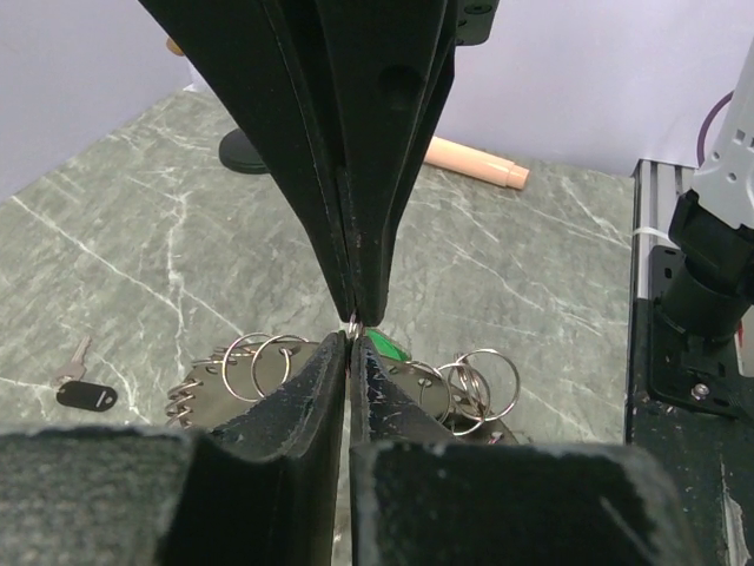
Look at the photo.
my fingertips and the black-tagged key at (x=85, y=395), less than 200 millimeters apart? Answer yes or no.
no
